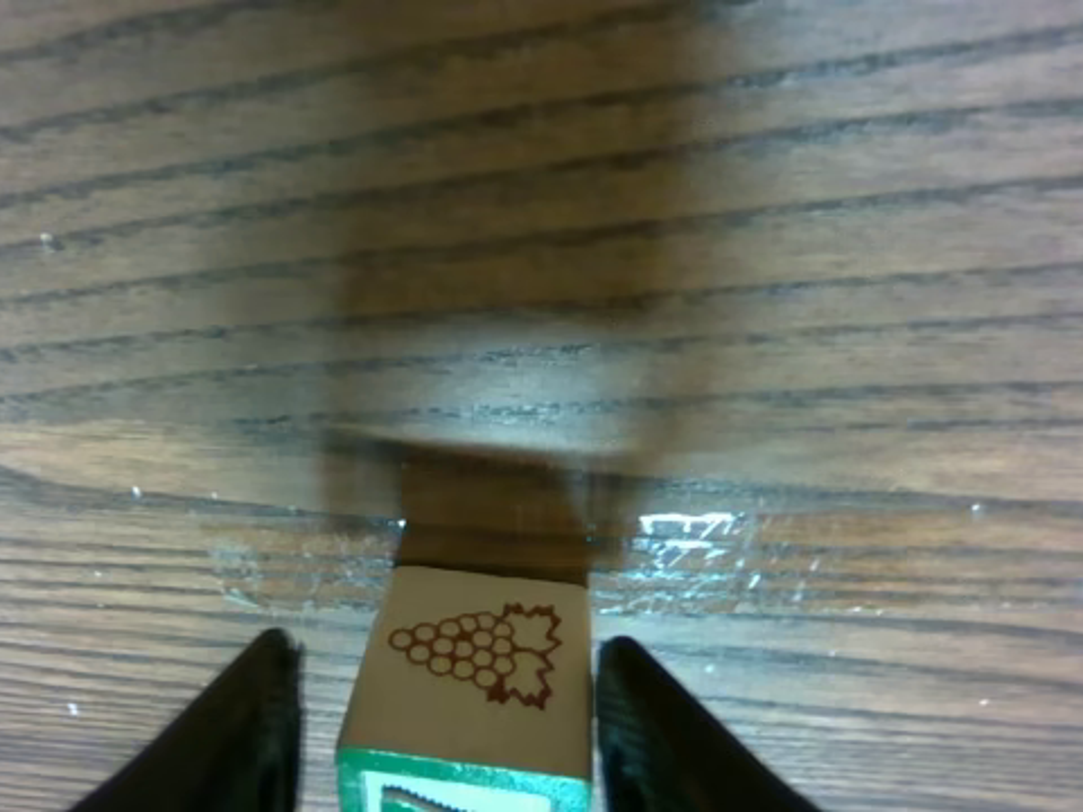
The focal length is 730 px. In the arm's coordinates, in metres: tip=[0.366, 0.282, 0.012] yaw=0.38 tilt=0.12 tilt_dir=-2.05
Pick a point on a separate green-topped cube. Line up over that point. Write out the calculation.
Separate green-topped cube: at (465, 722)
Going straight down, the gripper lands at: (465, 671)
Gap right in the image ≈ 0.001 m
Gap up in the image ≈ 0.003 m
Image right, in the arm's axes = (cos(yaw), sin(yaw)) = (cos(0.38), sin(0.38)) = (0.929, 0.371)
Image up, in the arm's axes = (-sin(yaw), cos(yaw)) = (-0.371, 0.929)
Move = gap right × image right + gap up × image up = 0.001 × (0.929, 0.371) + 0.003 × (-0.371, 0.929) = (0.000, 0.003) m
Goal = tip + move = (0.366, 0.282) + (0.000, 0.003) = (0.366, 0.285) m
Distance to move = √(0.000² + 0.003²) = 0.003 m
Lined up already (within 0.02 m)? 0.003 < 0.02, so yes
